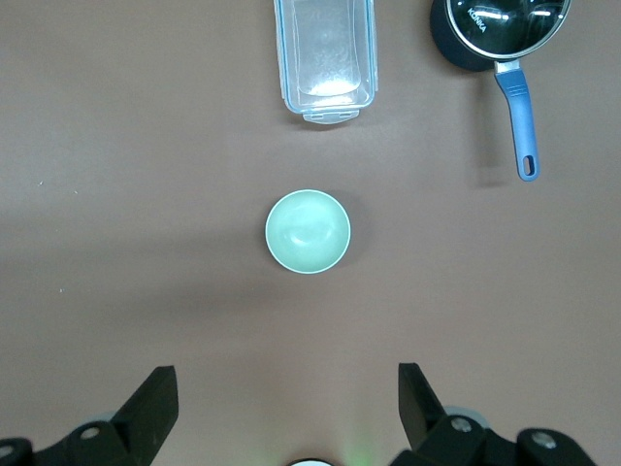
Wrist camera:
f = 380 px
In the real scene, the spot at <105, 149> and the spot at <515, 226> are separated by 700 millimetres, point to point.
The spot at <372, 28> is at a depth of 541 millimetres.
Between the spot at <292, 245> and the spot at <516, 133>, the one that comes first in depth is the spot at <516, 133>.
